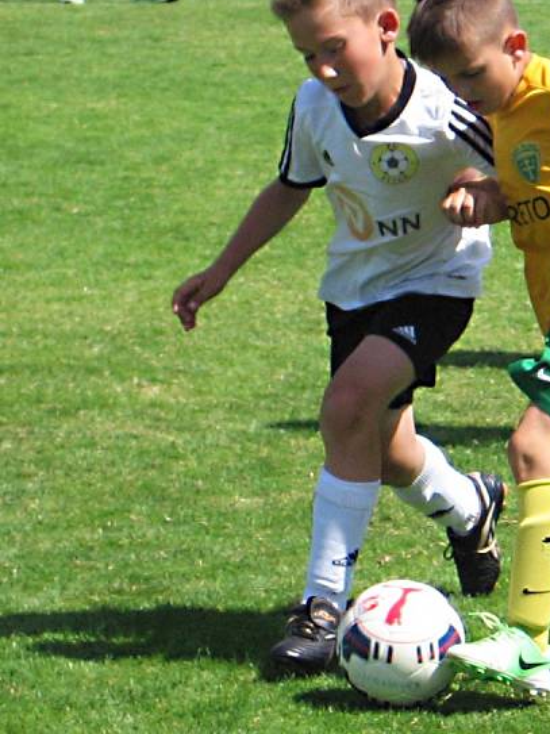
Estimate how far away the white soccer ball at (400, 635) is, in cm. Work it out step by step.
Opposite edges: (337, 640), (465, 640)
Physical size: about 22.9 cm
Size in pixels = 465 - 337 = 128 px
Focal length: about 3830 px
Distance from the camera = focal length * physical size / size in pixels = 3830 * 22.9 / 128 = 685.2 cm
